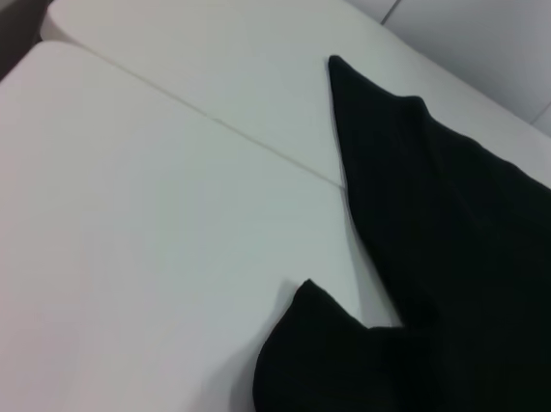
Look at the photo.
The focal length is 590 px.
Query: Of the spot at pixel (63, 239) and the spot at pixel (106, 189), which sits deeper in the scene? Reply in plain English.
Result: Of the two, the spot at pixel (63, 239) and the spot at pixel (106, 189), the farther is the spot at pixel (106, 189).
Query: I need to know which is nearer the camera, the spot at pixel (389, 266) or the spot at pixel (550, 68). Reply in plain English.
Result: Of the spot at pixel (389, 266) and the spot at pixel (550, 68), the one in front from the camera's view is the spot at pixel (389, 266).
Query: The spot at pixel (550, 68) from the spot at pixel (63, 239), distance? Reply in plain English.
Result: The distance of the spot at pixel (550, 68) from the spot at pixel (63, 239) is about 0.964 meters.
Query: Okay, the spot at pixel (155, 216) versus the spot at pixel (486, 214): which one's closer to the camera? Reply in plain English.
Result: When the spot at pixel (155, 216) and the spot at pixel (486, 214) are compared by distance to the camera, the closer is the spot at pixel (155, 216).
